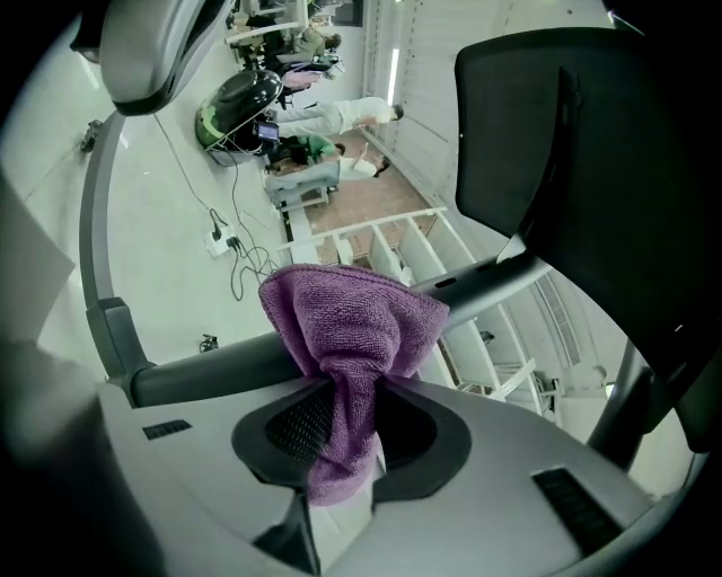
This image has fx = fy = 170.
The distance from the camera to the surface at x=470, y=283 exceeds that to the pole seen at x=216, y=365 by 0.028 meters.
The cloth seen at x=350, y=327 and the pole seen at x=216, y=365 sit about 0.112 meters from each other.
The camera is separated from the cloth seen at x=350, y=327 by 0.094 meters.
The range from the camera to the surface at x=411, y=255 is 2.064 meters.
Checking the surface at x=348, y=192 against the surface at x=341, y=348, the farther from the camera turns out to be the surface at x=348, y=192.
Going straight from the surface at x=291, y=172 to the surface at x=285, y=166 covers 0.244 meters.
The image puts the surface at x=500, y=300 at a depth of 0.136 meters.
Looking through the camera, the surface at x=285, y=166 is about 1.953 meters away.
